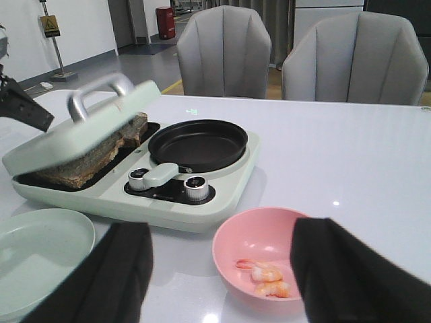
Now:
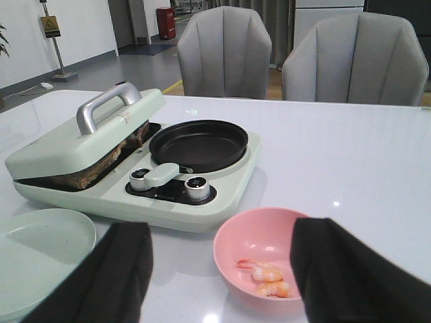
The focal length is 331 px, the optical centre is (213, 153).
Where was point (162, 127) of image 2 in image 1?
[161, 127]
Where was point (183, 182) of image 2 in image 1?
[182, 181]
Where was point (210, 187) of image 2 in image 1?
[209, 187]
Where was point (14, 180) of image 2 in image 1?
[12, 179]
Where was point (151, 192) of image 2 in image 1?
[150, 191]
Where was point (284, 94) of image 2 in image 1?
[284, 94]
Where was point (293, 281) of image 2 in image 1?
[293, 281]
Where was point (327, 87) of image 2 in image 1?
[327, 86]
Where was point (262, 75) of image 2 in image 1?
[262, 75]
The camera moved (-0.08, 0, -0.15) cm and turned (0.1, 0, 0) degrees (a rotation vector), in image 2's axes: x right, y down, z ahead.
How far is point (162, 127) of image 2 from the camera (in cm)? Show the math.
Match in image 1: (161, 127)
Lens distortion: small
With the camera's turn undone = (161, 127) rotated by (-0.1, 0, 0) degrees = (161, 128)
Parallax in x = 161 - 162 = -1 px, too small to triangulate
Estimated depth ≈ 65.0 cm
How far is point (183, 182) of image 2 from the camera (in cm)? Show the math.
Match in image 1: (182, 181)
Lens distortion: small
With the camera's turn undone = (182, 181) rotated by (-0.1, 0, 0) degrees = (182, 182)
Parallax in x = 182 - 183 = -1 px, too small to triangulate
Estimated depth ≈ 46.7 cm
